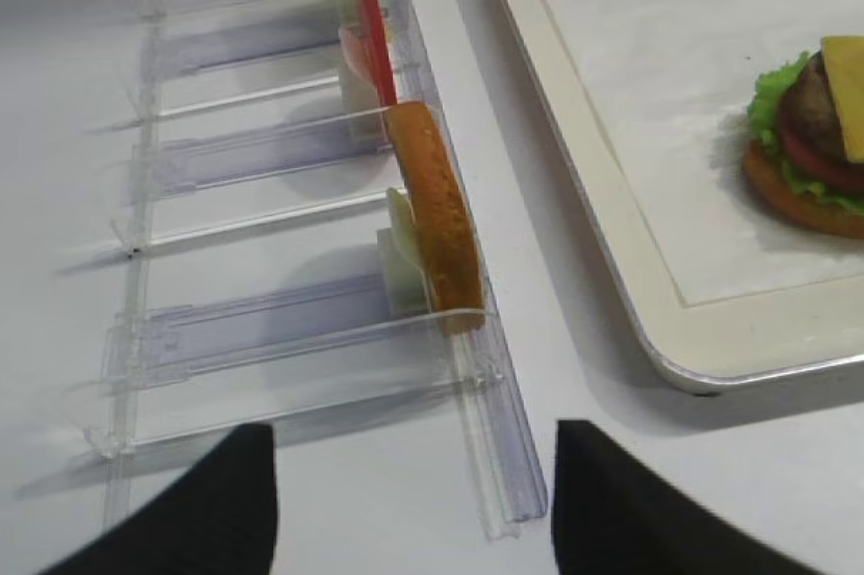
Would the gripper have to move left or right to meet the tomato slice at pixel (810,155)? right
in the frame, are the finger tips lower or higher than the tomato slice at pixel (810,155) lower
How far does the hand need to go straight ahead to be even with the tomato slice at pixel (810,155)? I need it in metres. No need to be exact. 0.22
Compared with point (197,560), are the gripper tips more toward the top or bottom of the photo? top
